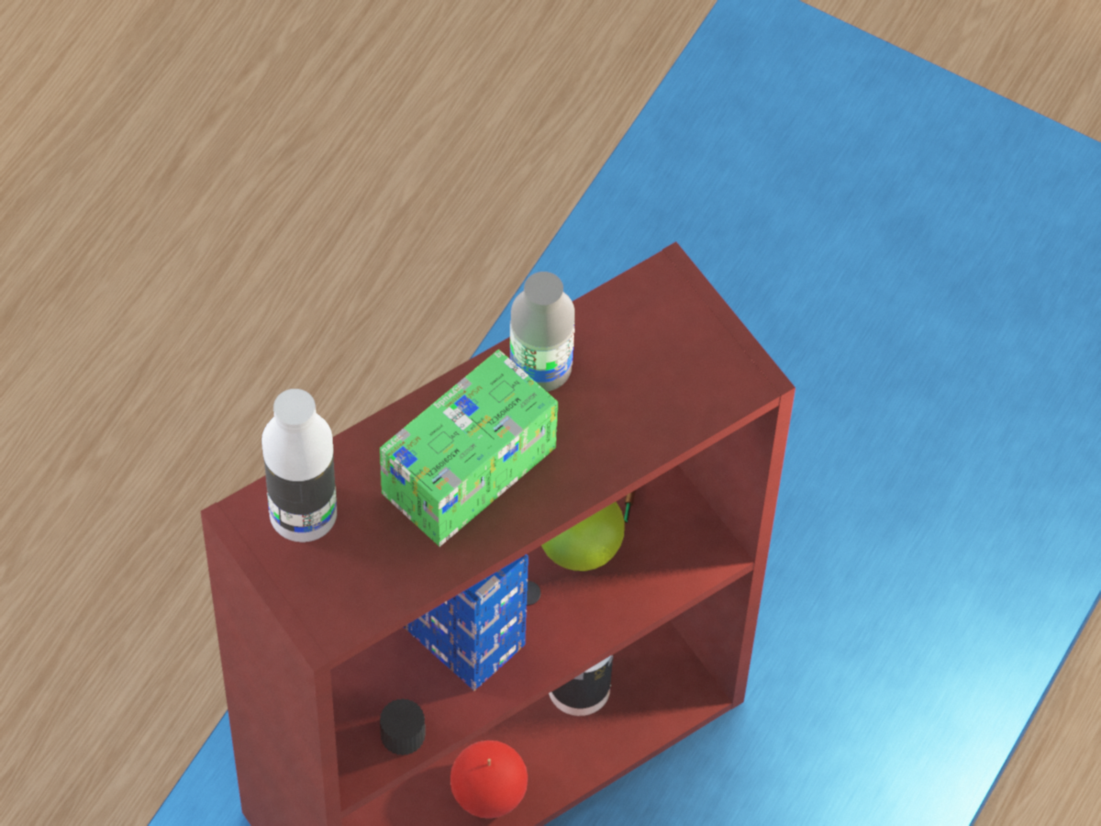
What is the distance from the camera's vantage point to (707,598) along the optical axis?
10.303ft

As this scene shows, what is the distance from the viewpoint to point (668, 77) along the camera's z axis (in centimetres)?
359.6

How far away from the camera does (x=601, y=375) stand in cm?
274.3

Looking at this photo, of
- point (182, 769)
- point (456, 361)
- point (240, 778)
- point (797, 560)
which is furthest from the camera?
point (456, 361)

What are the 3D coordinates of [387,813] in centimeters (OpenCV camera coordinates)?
(-14.8, 36.3, 316.6)

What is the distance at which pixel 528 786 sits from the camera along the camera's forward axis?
3182mm

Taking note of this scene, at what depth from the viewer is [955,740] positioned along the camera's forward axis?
3230 mm

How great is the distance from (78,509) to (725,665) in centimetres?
115.7

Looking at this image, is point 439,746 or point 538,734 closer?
point 439,746

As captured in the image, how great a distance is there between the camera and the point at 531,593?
296.1 centimetres

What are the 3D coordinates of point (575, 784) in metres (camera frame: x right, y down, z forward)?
(0.023, 0.339, 3.184)

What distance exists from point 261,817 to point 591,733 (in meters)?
0.320

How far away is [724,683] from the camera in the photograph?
322.0 centimetres

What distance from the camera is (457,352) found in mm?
4213

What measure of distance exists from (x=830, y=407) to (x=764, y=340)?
0.099 meters

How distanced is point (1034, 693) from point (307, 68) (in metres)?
1.553

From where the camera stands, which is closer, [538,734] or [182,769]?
[538,734]
